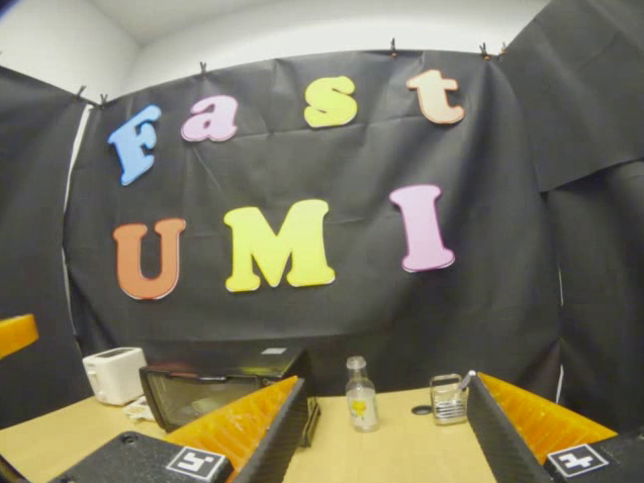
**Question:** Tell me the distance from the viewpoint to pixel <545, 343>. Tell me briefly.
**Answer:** The distance between the lens and pixel <545, 343> is 84.1 centimetres.

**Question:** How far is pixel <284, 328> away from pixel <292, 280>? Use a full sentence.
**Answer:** The actual distance between pixel <284, 328> and pixel <292, 280> is close to 17.4 centimetres.

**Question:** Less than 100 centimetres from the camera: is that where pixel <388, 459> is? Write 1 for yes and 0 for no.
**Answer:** 1

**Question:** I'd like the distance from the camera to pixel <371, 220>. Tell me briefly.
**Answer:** The range from the camera to pixel <371, 220> is 101.1 centimetres.

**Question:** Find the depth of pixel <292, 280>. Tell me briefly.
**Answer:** Pixel <292, 280> sits 101.0 centimetres from the camera.

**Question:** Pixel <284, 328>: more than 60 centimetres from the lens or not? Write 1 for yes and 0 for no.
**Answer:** 1

